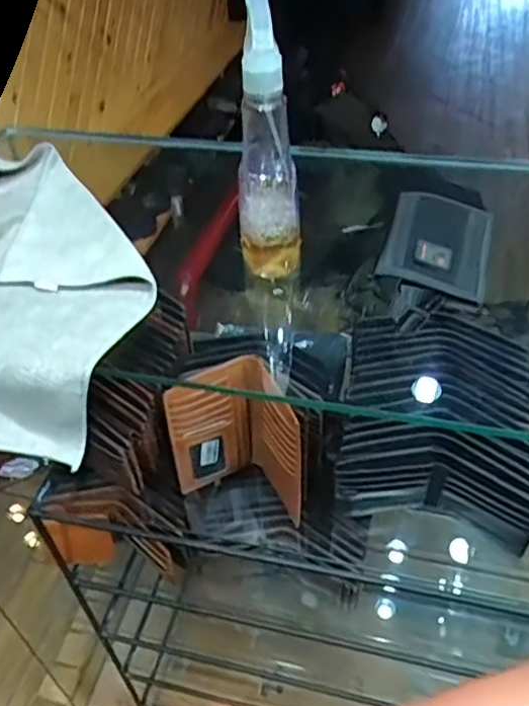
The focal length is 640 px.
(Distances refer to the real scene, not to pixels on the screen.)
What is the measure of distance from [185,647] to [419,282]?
76.3 centimetres

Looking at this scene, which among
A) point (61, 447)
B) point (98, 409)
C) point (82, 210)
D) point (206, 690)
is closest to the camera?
point (61, 447)

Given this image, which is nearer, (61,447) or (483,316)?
(61,447)

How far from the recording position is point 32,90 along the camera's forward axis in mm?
1707

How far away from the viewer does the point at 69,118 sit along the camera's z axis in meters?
1.837

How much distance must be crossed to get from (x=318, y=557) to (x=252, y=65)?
23.14 inches

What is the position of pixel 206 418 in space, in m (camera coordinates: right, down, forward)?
(-0.062, 0.071, 0.680)

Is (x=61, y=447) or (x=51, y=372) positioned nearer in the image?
(x=51, y=372)

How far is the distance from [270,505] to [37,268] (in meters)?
0.429

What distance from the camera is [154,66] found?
2124 mm

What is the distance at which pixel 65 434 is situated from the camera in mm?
560

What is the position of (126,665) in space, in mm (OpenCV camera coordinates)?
(-245, 556, 1114)

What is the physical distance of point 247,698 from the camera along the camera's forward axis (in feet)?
3.656

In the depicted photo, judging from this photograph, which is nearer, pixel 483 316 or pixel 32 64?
pixel 32 64

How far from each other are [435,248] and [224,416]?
0.946 feet

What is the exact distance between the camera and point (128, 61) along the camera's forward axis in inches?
79.52

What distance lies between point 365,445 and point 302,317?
0.266m

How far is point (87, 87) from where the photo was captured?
1.864 meters

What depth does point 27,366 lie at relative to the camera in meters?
0.507

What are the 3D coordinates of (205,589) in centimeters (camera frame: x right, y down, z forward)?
(-8.2, 33.1, 88.3)

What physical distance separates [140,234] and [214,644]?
58.79 inches

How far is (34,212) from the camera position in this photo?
2.131 ft

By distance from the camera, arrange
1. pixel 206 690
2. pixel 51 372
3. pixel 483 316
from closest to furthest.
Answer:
1. pixel 51 372
2. pixel 206 690
3. pixel 483 316
